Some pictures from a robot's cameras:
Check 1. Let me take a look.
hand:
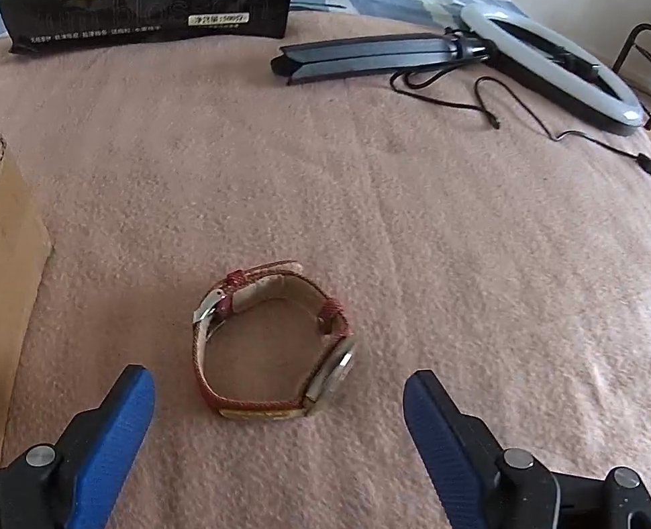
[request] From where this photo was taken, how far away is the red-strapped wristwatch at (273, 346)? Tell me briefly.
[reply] About 15.7 centimeters.
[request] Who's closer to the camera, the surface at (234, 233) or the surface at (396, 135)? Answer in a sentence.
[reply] The surface at (234, 233) is closer.
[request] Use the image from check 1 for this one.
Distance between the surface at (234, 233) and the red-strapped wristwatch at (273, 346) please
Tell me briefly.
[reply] ~5.7 centimeters
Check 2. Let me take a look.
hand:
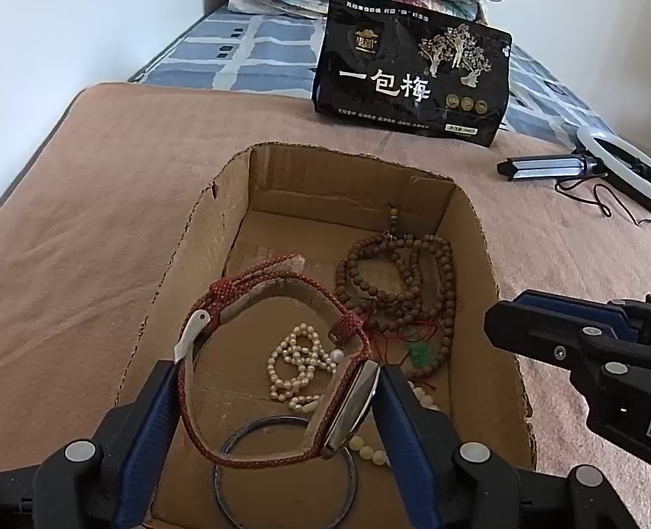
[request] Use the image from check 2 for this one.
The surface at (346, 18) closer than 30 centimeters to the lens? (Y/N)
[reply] N
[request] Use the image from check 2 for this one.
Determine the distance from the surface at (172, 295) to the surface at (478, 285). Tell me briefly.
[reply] Roughly 17.8 centimeters in a straight line.
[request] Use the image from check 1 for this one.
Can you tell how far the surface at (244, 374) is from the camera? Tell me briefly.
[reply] Maybe 14.8 centimeters.
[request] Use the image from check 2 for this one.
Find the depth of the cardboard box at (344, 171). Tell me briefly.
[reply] 30.8 centimeters.
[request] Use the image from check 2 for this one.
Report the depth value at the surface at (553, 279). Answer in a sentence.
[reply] The camera is 33.6 centimeters from the surface at (553, 279).
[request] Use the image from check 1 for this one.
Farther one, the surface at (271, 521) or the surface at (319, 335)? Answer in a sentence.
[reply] The more distant is the surface at (319, 335).
